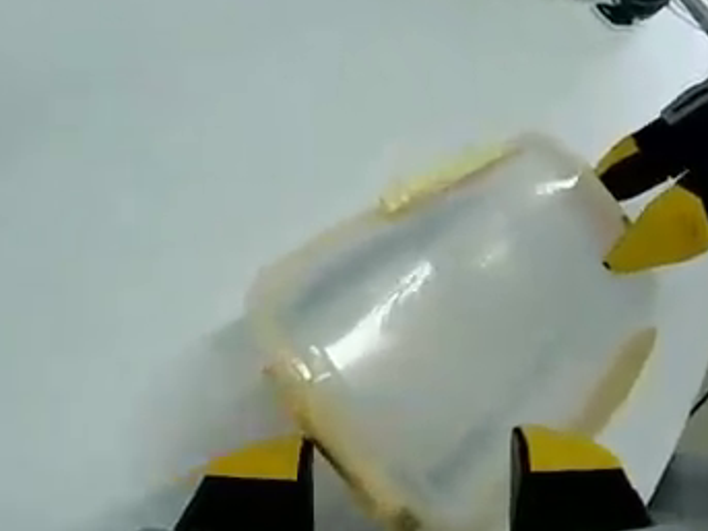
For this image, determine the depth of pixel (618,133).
approximately 35.1 centimeters

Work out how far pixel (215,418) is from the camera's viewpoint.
approximately 16.1 centimeters

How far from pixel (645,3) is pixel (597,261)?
approximately 67.6 centimeters

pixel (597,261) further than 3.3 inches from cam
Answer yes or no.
yes

